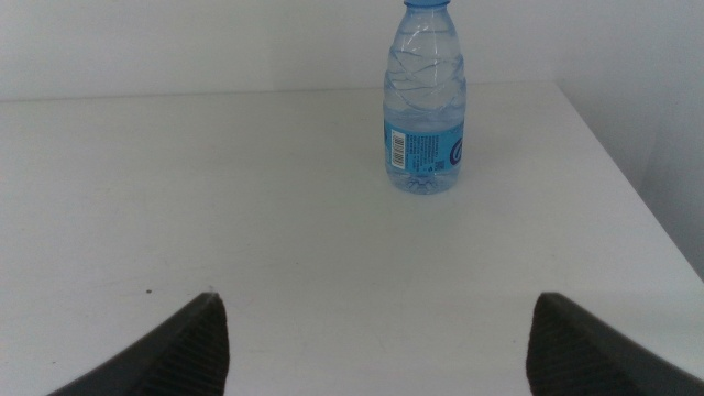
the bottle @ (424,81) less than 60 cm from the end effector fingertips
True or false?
true
